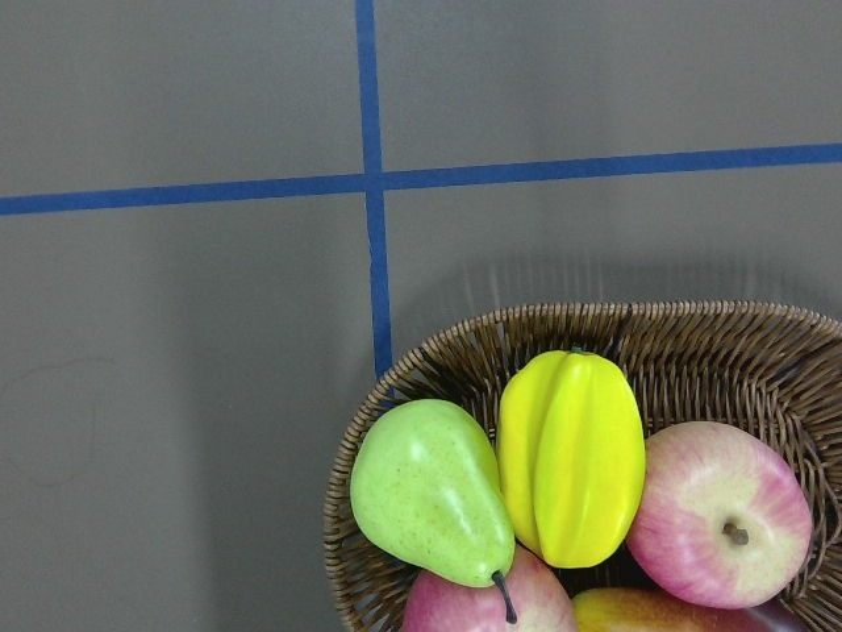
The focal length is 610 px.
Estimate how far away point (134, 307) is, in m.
0.346
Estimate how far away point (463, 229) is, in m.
0.338
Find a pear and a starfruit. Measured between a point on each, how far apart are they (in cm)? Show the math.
Pear: pixel (426, 494), depth ~ 26.4 cm
Starfruit: pixel (574, 454), depth ~ 27.3 cm
Difference across the image ~ 6.8 cm
Depth difference = 27.3 - 26.4 = 0.9 cm
Straight-line distance = sqrt(difference across the image**2 + depth difference**2) = sqrt(6.8**2 + 0.9**2) = 6.9 cm
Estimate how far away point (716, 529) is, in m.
0.262
